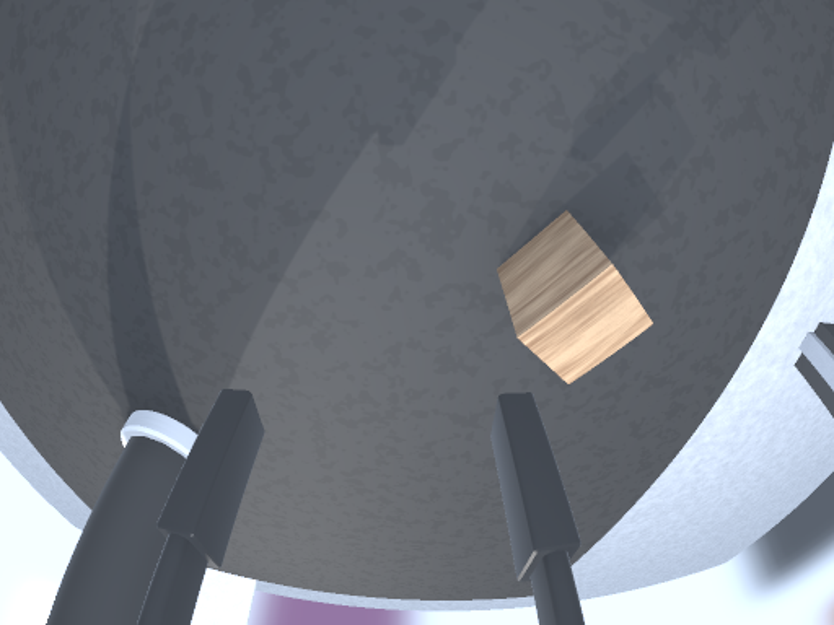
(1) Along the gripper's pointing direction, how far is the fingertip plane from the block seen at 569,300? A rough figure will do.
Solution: About 41 mm.
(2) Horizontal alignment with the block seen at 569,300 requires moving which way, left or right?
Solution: Right for the block seen at 569,300.
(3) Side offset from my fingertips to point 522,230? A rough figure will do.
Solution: 60 mm right to line up with point 522,230.
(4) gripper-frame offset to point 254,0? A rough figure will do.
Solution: The fingertips need to go 53 mm left, 125 mm up and 89 mm forward.
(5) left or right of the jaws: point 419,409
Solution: Hmm, right.
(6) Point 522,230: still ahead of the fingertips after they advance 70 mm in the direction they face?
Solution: yes
